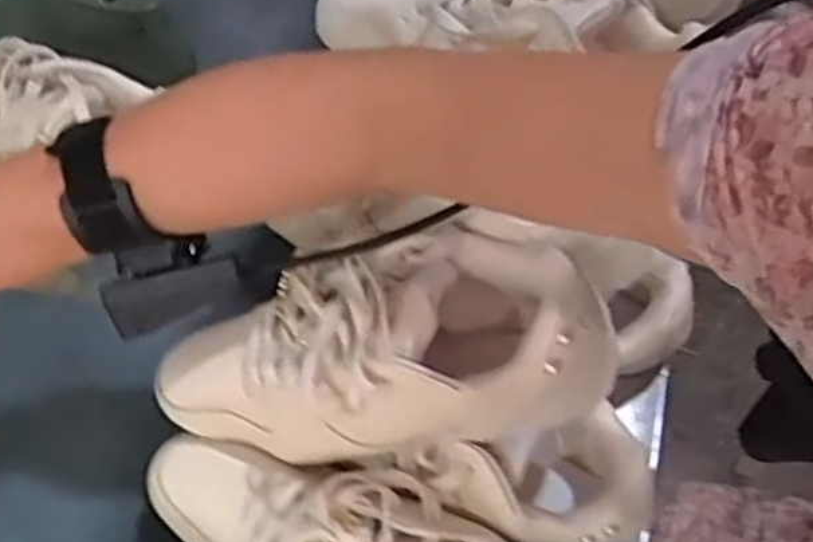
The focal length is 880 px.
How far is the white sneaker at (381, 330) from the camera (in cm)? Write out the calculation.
Opposite edges: (156, 380), (609, 315)
Real size parallel to the image plane ≈ 23.4 cm
Size in the image = √((609 − 156)² + (380 − 315)²) = 458 px
Depth = focal length × real size ÷ size in the image = 880 × 23.4 ÷ 458 = 45.0 cm
